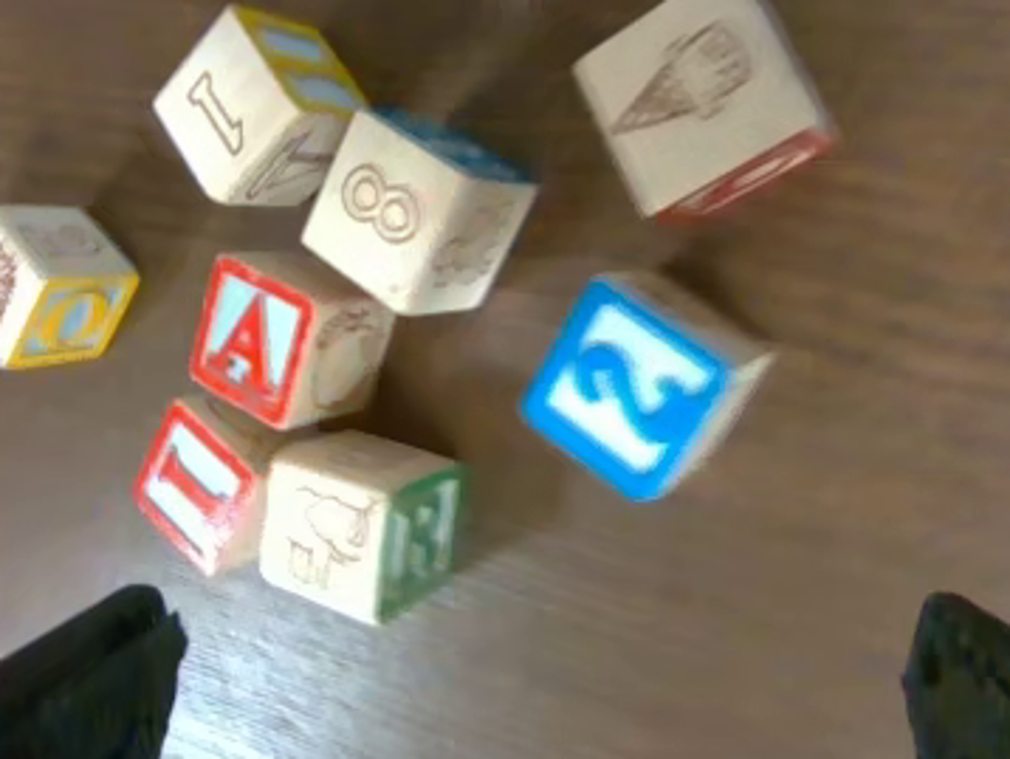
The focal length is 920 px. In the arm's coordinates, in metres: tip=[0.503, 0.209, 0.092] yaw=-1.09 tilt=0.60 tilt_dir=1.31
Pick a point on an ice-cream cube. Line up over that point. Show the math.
Ice-cream cube: at (706, 88)
Where the gripper would land: (761, 460)
Gap right in the picture ≈ -0.003 m
Gap up in the picture ≈ 0.069 m
Picture right, in the arm's axes = (cos(yaw), sin(yaw)) = (cos(-1.09), sin(-1.09)) = (0.462, -0.887)
Picture up, in the arm's axes = (-sin(yaw), cos(yaw)) = (0.887, 0.462)
Move = gap right × picture right + gap up × picture up = -0.003 × (0.462, -0.887) + 0.069 × (0.887, 0.462) = (0.060, 0.035) m
New position = tip + move = (0.503, 0.209) + (0.060, 0.035) = (0.563, 0.244) m
Distance to move = √(0.060² + 0.035²) = 0.069 m
Lined up before the move (within 0.02 m)? 0.069 ≥ 0.02, so no
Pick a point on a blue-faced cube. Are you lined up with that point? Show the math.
Blue-faced cube: at (647, 385)
Where the gripper would land: (761, 460)
Gap right in the picture ≈ -0.013 m
Gap up in the picture ≈ 0.018 m
Picture right, in the arm's axes = (cos(yaw), sin(yaw)) = (cos(-1.09), sin(-1.09)) = (0.462, -0.887)
Picture up, in the arm's axes = (-sin(yaw), cos(yaw)) = (0.887, 0.462)
Move = gap right × picture right + gap up × picture up = -0.013 × (0.462, -0.887) + 0.018 × (0.887, 0.462) = (0.010, 0.020) m
New position = tip + move = (0.503, 0.209) + (0.010, 0.020) = (0.513, 0.229) m
Distance to move = √(0.010² + 0.020²) = 0.022 m
Lined up (within 0.02 m)? 0.022 ≥ 0.02, so no
